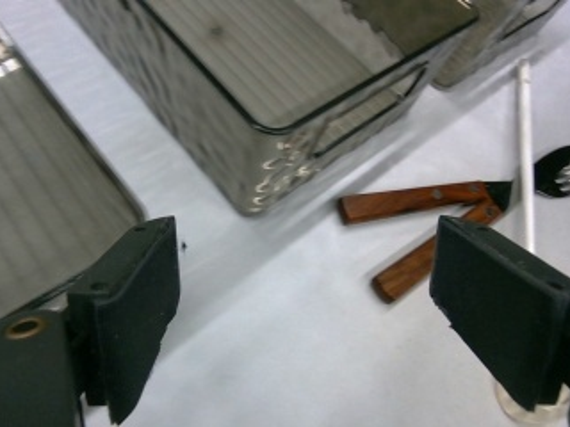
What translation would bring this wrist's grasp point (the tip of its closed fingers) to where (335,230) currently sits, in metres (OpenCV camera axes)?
(0.022, 0.002, 0.107)

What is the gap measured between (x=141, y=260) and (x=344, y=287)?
0.145 meters

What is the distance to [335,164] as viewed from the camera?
241 mm

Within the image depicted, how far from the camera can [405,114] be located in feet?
0.893

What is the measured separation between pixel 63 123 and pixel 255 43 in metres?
0.139

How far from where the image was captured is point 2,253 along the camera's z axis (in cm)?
17.8

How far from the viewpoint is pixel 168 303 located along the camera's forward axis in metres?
0.092

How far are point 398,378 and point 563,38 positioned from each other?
1.144 ft

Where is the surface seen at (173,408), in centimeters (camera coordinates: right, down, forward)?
(-4.8, 8.5, 16.6)

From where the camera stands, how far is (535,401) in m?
0.072

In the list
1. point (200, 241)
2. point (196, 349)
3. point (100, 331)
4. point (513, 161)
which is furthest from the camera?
point (513, 161)

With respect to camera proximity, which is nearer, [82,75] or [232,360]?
[232,360]

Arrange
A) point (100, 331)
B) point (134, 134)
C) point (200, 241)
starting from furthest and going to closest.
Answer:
point (134, 134) → point (200, 241) → point (100, 331)

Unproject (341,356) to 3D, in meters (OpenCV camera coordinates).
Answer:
(0.027, 0.070, 0.189)

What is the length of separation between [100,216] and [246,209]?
7.5 centimetres

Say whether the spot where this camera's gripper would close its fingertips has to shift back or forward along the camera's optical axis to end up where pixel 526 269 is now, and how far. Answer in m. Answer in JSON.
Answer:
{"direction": "back", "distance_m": 0.040}

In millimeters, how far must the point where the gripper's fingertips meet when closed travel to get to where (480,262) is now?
46

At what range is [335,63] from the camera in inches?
11.02

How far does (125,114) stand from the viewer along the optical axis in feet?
0.749

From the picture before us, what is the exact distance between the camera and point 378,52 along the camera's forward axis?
0.270m

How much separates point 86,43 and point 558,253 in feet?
1.079

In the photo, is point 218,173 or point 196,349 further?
point 218,173

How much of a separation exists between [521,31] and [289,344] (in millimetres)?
290

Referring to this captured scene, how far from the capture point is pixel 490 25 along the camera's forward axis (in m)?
0.242

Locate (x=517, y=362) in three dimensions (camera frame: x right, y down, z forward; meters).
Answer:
(0.045, 0.029, 0.075)

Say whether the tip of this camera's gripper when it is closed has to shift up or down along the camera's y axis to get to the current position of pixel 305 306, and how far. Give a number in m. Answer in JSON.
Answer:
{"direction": "down", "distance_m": 0.040}

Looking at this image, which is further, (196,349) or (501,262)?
(196,349)
